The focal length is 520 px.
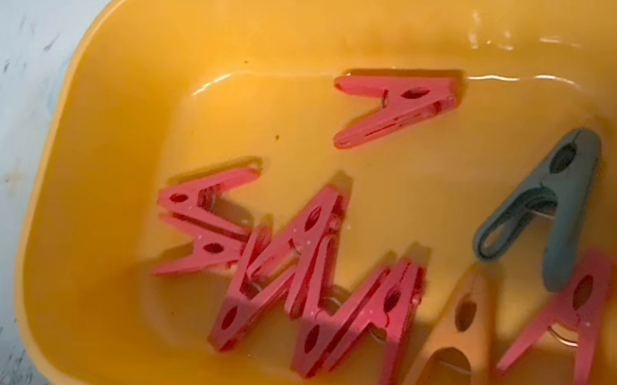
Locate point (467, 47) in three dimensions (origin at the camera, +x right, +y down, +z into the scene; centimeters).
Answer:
(6.5, -5.5, 21.2)

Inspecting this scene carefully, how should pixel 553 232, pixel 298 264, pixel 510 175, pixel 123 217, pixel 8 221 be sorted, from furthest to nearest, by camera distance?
pixel 8 221, pixel 123 217, pixel 298 264, pixel 510 175, pixel 553 232

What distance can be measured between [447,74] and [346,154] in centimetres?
5.6

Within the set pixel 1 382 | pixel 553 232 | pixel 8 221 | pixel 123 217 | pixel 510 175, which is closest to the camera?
pixel 553 232

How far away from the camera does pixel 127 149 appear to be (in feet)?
0.877

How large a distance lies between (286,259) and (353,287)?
0.116 feet

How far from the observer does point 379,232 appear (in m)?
0.229

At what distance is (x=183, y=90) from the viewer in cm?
28.4

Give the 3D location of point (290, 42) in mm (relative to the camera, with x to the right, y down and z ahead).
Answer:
(-8, -66, 246)

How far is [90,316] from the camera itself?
24.6cm

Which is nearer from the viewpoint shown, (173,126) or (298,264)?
(298,264)

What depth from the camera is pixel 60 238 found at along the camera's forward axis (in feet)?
0.791

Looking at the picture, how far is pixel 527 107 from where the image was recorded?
0.212 m

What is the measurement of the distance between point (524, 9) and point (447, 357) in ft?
0.405

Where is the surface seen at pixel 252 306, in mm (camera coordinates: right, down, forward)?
(-24, 48, 237)

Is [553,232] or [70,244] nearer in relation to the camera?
[553,232]

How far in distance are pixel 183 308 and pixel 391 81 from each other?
0.145 meters

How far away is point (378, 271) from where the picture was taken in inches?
8.54

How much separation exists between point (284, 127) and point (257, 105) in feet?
0.068

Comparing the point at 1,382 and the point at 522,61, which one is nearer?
the point at 522,61

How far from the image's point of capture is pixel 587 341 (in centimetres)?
17.8

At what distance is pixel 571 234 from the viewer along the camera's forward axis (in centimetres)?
18.3
